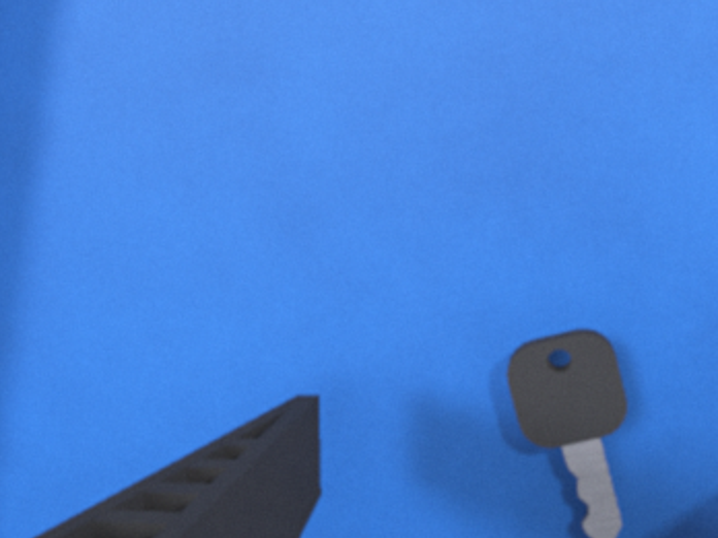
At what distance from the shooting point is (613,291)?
0.136 metres

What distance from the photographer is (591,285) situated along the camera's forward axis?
0.136 meters

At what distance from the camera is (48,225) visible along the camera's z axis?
0.155m

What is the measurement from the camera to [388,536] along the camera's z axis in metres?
0.154

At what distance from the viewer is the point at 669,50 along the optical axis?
12.5cm

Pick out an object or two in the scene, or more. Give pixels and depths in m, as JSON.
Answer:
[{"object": "tray", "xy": [628, 132], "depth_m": 0.129}, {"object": "key", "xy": [574, 413], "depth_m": 0.139}]

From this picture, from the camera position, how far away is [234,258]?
0.149 meters

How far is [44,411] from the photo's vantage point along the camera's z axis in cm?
16.3

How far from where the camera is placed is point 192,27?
142 mm
